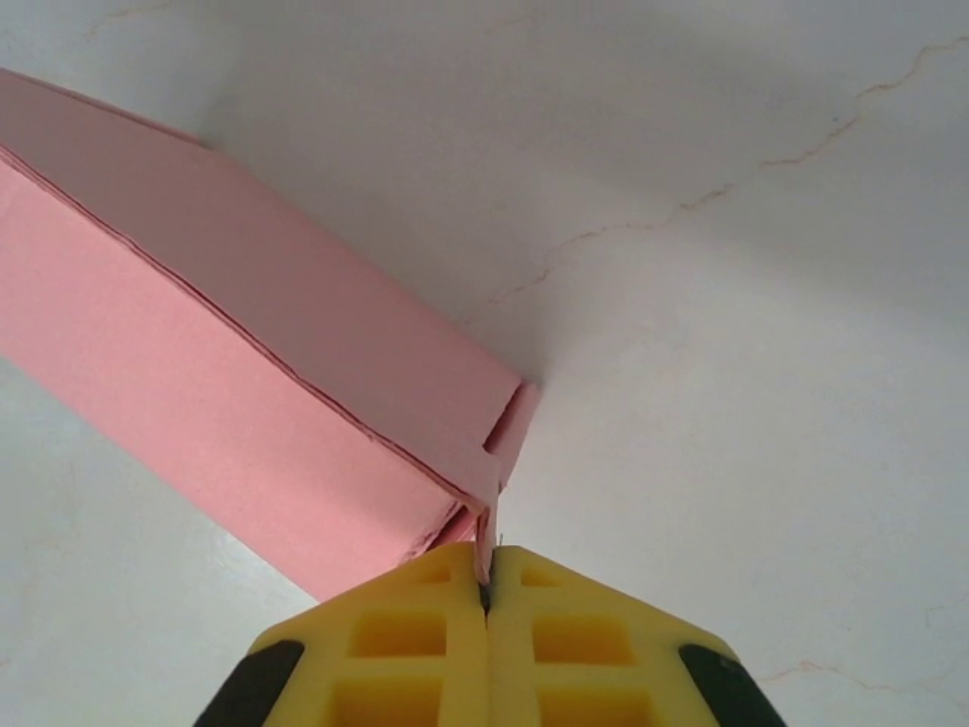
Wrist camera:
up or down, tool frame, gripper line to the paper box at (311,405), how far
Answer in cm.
Around 1.7 cm up, I think.
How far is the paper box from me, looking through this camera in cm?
Around 10.9 cm.
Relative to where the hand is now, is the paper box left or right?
I'm going with left.
